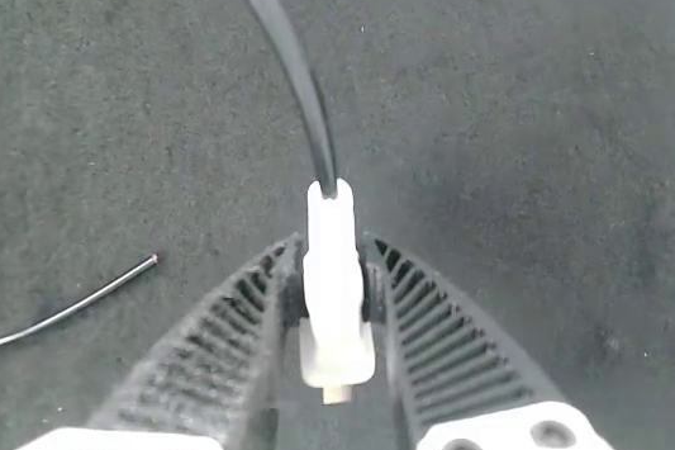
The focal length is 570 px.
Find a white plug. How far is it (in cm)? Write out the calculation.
Position in the image: (337, 353)
Endpoints: (324, 198), (341, 400)
Span in the image = √((341 − 324)² + (400 − 198)²) = 203 px
Actual span ≈ 4.6 cm
Depth = focal length × actual span ÷ span in the image = 570 × 4.6 ÷ 203 = 12.9 cm
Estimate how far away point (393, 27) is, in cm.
23.3
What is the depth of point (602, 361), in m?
0.213
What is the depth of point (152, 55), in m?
0.216
